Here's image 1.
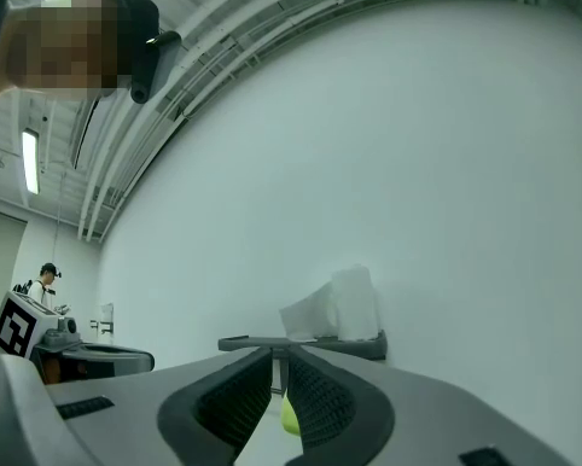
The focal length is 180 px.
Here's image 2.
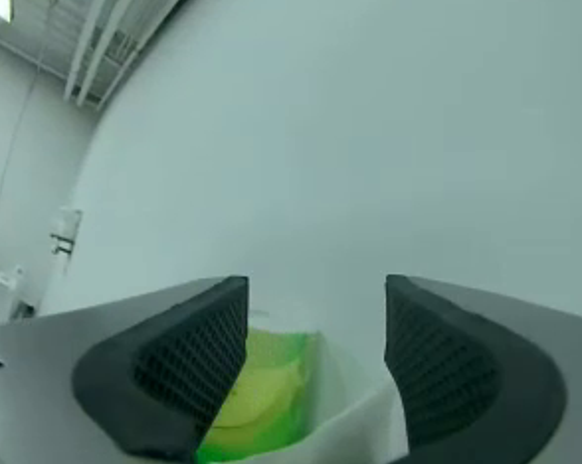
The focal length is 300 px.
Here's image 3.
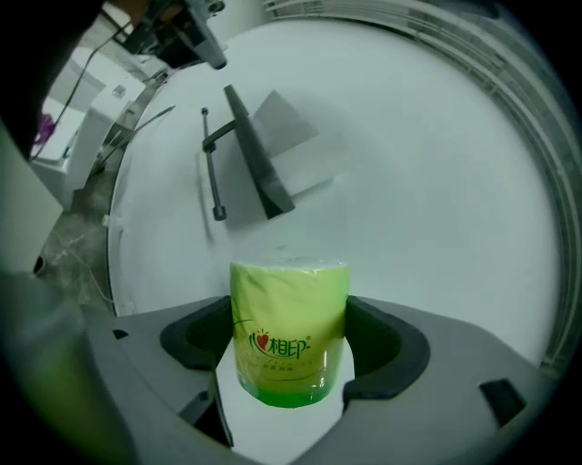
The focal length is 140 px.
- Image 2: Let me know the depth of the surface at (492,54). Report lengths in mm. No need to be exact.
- 162 mm
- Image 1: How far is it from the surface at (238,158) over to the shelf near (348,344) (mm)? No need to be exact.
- 646 mm
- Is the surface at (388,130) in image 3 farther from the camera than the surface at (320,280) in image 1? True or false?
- false
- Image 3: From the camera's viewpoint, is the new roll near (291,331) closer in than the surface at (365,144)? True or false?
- true
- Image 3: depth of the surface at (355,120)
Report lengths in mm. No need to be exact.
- 215 mm
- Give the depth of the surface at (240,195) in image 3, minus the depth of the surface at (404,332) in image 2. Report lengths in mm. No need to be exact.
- 135 mm
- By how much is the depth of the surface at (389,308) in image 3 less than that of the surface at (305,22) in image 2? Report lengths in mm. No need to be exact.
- 304 mm
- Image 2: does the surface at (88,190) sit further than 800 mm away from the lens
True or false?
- true
